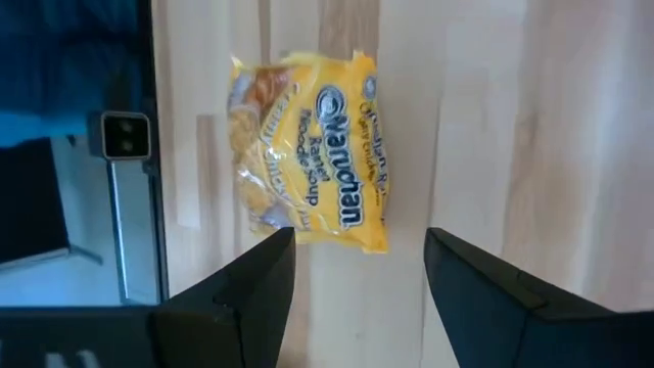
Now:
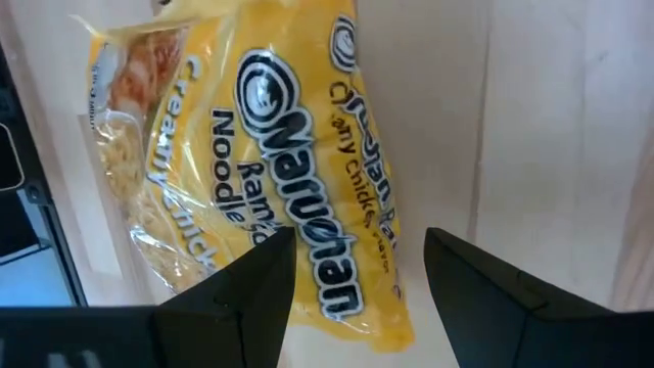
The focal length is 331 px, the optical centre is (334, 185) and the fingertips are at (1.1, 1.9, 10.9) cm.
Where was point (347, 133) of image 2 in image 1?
[366, 128]
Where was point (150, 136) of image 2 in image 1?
[266, 118]
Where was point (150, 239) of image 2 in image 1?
[249, 176]
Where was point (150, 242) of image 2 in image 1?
[248, 178]
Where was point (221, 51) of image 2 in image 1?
[310, 82]
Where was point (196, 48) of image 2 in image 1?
[298, 79]
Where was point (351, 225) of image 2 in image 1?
[362, 177]
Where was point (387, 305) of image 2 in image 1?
[375, 224]
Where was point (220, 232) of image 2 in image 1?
[291, 173]
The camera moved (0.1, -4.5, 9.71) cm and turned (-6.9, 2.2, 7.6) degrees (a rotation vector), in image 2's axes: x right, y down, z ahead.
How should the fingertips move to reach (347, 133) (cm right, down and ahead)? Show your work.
Same point in image 1: (366, 128)
Lens distortion: small
Without the rotation = (366, 128) rotated by (6.9, -2.2, -7.6) degrees = (343, 83)
Parallax in y = 83 - 133 = -50 px
Pixels from centre = 83 - 185 = -102 px
Depth = (focal length × move down - pixels from centre × move ahead) / parallax = (331 × (-4.5) - (-102) × 9.71) / (-50) = (-1489.5 - (-990.42)) / (-50) = -499.08 / (-50) = 10.0 cm
Right of the camera = (x - centre x) × depth / focal length = (347 - 334) × 10.0 / 331 = 0.4 cm
Down from the camera = (y - centre y) × depth / focal length = (133 - 185) × 10.0 / 331 = -1.6 cm
Offset = (right, down, depth) - fingertips = (0.4, -1.6, 10.0) - (1.1, 1.9, 10.9) = (-0.7, -3.5, -0.9) cm
Is that point where the fingertips would close? no
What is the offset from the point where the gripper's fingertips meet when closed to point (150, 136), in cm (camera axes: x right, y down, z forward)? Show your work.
Same point in image 1: (266, 118)
Lens distortion: small
Without the rotation = (266, 118) rotated by (6.9, -2.2, -7.6) degrees = (239, 86)
Parallax in x = 239 - 150 = 89 px
Pixels from centre = 239 - 334 = -95 px
Depth = (focal length × move right - pixels from centre × move ahead) / parallax = (331 × 0.1 - (-95) × 9.71) / 89 = (33.1 - (-922.45)) / 89 = 955.55 / 89 = 10.7 cm
Right of the camera = (x - centre x) × depth / focal length = (150 - 334) × 10.7 / 331 = -5.9 cm
Down from the camera = (y - centre y) × depth / focal length = (136 - 185) × 10.7 / 331 = -1.6 cm
Offset = (right, down, depth) - fingertips = (-5.9, -1.6, 10.7) - (1.1, 1.9, 10.9) = (-7.0, -3.5, -0.2) cm
Is that point where the fingertips would close? no
